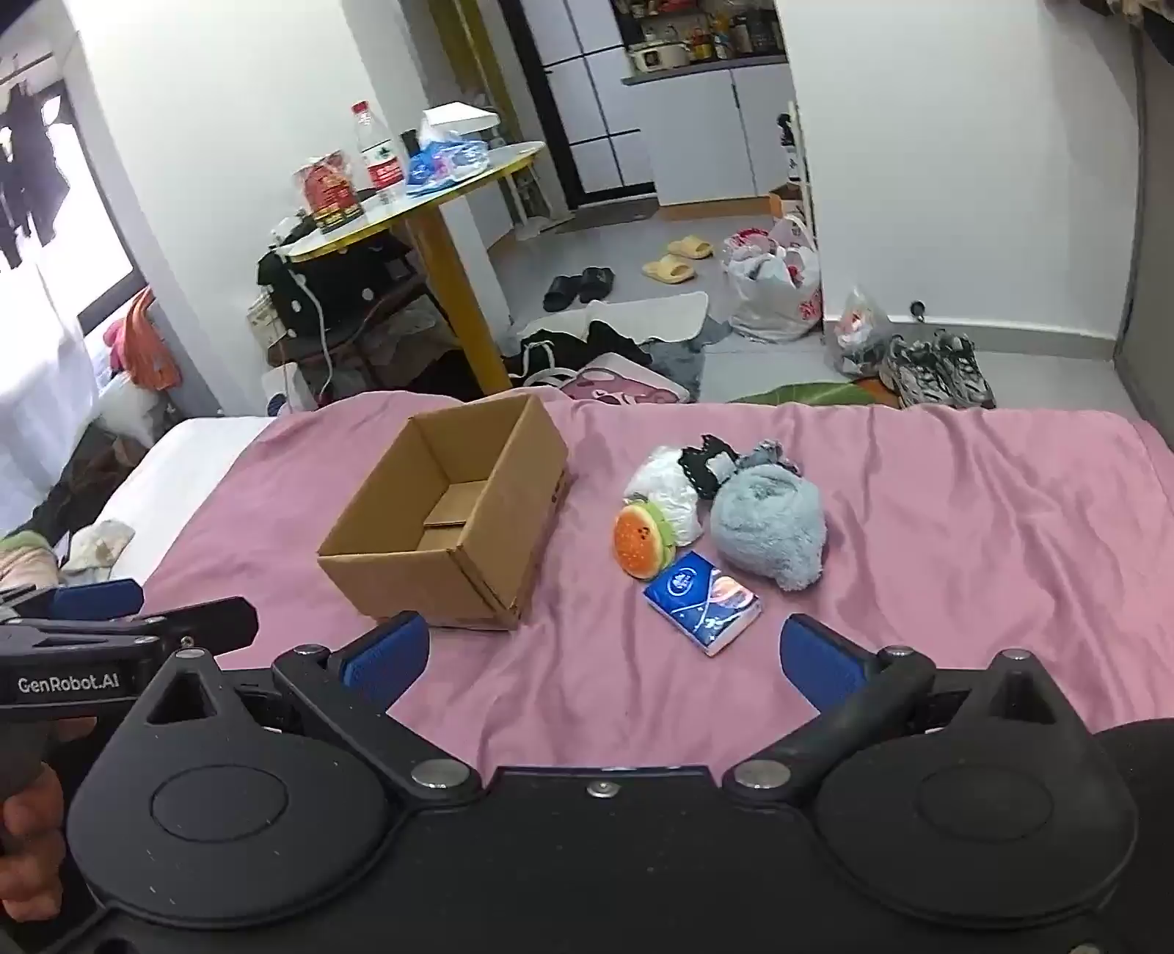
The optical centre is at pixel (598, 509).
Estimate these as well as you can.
Relative to the camera, where is the blue tissue packet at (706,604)? Axes are x right, y forward, z up; units are mm. Answer: [71, 365, -82]
